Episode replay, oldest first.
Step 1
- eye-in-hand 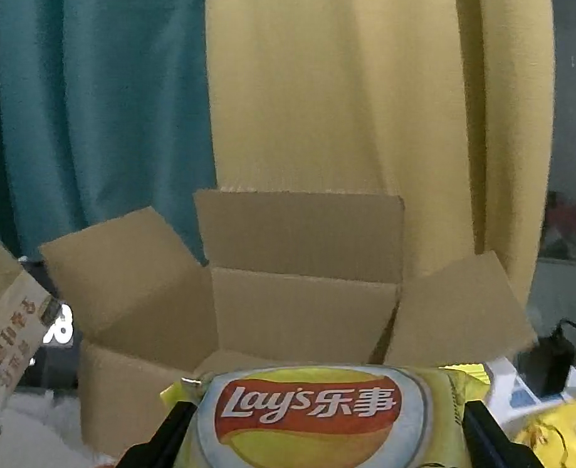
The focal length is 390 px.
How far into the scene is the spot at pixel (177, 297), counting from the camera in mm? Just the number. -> 466
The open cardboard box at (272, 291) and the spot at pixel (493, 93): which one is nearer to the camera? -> spot at pixel (493, 93)
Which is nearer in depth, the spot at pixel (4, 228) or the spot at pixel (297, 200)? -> spot at pixel (297, 200)
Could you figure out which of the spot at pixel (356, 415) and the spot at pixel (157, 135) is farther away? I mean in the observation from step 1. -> spot at pixel (157, 135)
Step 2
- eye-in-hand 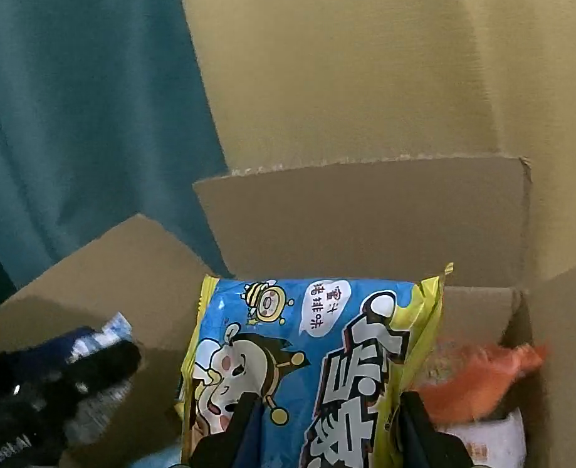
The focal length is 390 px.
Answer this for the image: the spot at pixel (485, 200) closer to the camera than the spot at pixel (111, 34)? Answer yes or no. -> Yes.
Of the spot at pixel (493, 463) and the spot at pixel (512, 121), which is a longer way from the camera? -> spot at pixel (512, 121)
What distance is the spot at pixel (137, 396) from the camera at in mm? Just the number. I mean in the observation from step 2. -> 253
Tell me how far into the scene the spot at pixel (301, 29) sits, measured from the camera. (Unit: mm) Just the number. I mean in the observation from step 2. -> 232
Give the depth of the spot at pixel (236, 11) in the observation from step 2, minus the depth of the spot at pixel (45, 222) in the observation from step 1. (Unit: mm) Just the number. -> -267
